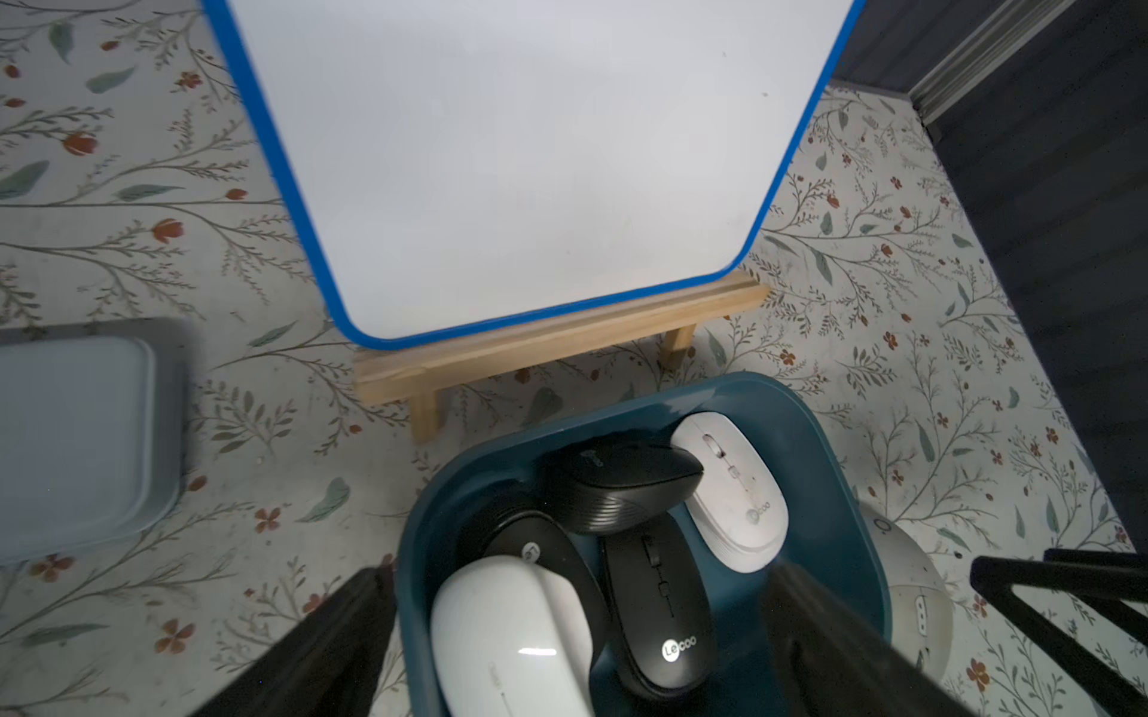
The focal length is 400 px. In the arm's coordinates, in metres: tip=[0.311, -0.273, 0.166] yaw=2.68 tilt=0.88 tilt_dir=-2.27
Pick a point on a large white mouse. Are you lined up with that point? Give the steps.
Large white mouse: pixel (515, 627)
Spot straight below the gripper: (512, 558)
Offset right in the image ≈ 0.001 m
Offset up in the image ≈ -0.025 m
Image right, in the arm's axes = (cos(yaw), sin(yaw)) = (cos(2.68), sin(2.68)) = (-0.895, 0.445)
Image up, in the arm's axes = (-sin(yaw), cos(yaw)) = (-0.445, -0.895)
Move = offset right * image right + offset up * image up = 0.001 * (-0.895, 0.445) + (-0.025) * (-0.445, -0.895) = (0.010, 0.023) m
New position = tip + move = (0.311, -0.273) + (0.010, 0.023) = (0.321, -0.250) m
Length of the move = sqrt(0.010^2 + 0.023^2) = 0.025 m
Lined up (within 0.02 m)? 0.025 >= 0.02, so no
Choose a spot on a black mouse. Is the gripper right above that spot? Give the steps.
Black mouse: pixel (659, 615)
Spot straight below the gripper: (512, 558)
Offset right in the image ≈ 0.085 m
Offset up in the image ≈ -0.029 m
Image right, in the arm's axes = (cos(yaw), sin(yaw)) = (cos(2.68), sin(2.68)) = (-0.895, 0.445)
Image up, in the arm's axes = (-sin(yaw), cos(yaw)) = (-0.445, -0.895)
Move = offset right * image right + offset up * image up = 0.085 * (-0.895, 0.445) + (-0.029) * (-0.445, -0.895) = (-0.063, 0.064) m
New position = tip + move = (0.311, -0.273) + (-0.063, 0.064) = (0.248, -0.209) m
Length of the move = sqrt((-0.063)^2 + 0.064^2) = 0.090 m
Lined up (within 0.02 m)? 0.090 >= 0.02, so no
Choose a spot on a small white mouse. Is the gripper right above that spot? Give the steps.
Small white mouse: pixel (733, 496)
Spot straight below the gripper: (512, 558)
Offset right in the image ≈ 0.140 m
Offset up in the image ≈ 0.030 m
Image right, in the arm's axes = (cos(yaw), sin(yaw)) = (cos(2.68), sin(2.68)) = (-0.895, 0.445)
Image up, in the arm's axes = (-sin(yaw), cos(yaw)) = (-0.445, -0.895)
Move = offset right * image right + offset up * image up = 0.140 * (-0.895, 0.445) + 0.030 * (-0.445, -0.895) = (-0.139, 0.035) m
New position = tip + move = (0.311, -0.273) + (-0.139, 0.035) = (0.172, -0.238) m
Length of the move = sqrt((-0.139)^2 + 0.035^2) = 0.143 m
Lined up (within 0.02 m)? 0.143 >= 0.02, so no
